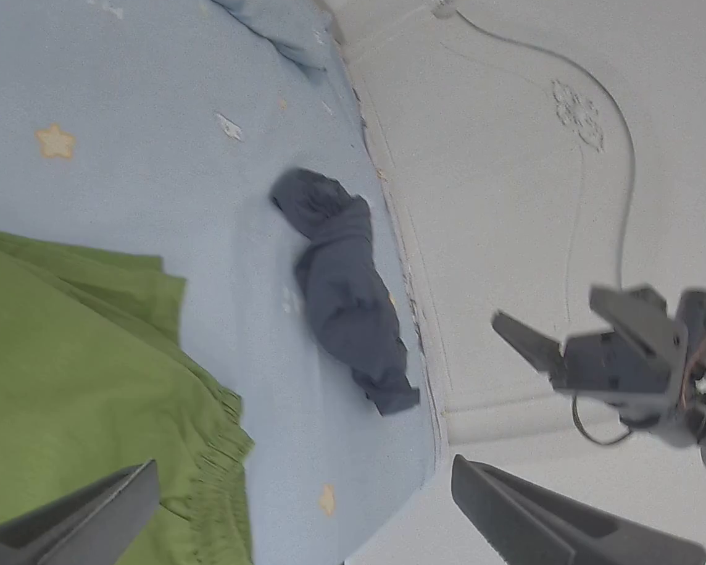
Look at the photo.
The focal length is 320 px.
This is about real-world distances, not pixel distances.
<question>Distance from point column 379, row 512 to point column 486, row 186? Spell it out.</question>
<answer>seventy-four centimetres</answer>
<question>How far into the scene is point column 94, row 317, counting from the camera? Spell it out.</question>
<answer>sixteen centimetres</answer>
<question>Pick the nearer of point column 424, row 188 and point column 379, row 512.</question>
<answer>point column 379, row 512</answer>
<question>How far back from the lens is point column 102, row 383? Spell it out.</question>
<answer>fifteen centimetres</answer>
<question>Give me the range from the camera to point column 330, row 465. Spell it out.</question>
<answer>thirty-five centimetres</answer>
<question>How far away from the viewer does point column 486, row 186 sit? Spell it out.</question>
<answer>seventy-seven centimetres</answer>
<question>Along the viewing direction, how far away is point column 326, row 476? Spell it out.</question>
<answer>thirty-three centimetres</answer>
